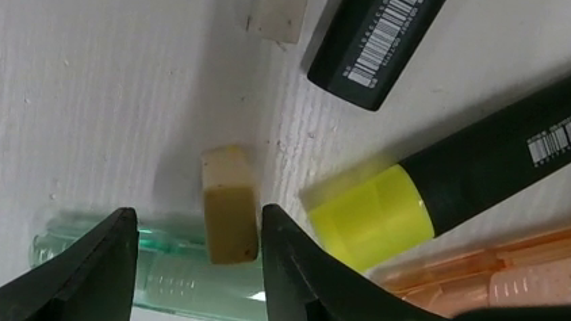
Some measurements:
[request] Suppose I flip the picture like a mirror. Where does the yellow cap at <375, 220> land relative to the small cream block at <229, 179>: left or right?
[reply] Left.
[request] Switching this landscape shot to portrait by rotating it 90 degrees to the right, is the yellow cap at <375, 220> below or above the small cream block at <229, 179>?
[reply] Below.
